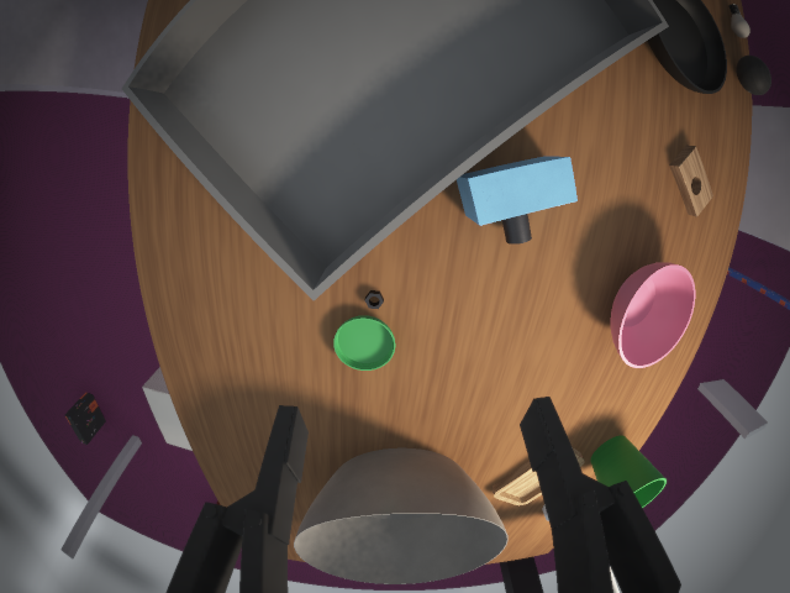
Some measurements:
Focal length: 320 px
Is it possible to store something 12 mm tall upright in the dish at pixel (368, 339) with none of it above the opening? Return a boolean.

False

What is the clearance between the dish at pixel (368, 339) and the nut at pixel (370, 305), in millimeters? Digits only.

7

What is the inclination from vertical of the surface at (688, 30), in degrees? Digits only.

90

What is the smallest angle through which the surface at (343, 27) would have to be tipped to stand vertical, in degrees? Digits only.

90

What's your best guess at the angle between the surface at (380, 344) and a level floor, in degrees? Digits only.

0

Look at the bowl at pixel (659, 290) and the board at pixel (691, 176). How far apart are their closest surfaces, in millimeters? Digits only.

65

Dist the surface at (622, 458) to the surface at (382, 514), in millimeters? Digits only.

318

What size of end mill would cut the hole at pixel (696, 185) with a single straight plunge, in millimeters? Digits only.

19

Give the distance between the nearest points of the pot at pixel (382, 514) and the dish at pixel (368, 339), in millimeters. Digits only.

106

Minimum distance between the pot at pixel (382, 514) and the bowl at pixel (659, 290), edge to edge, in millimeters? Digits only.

188

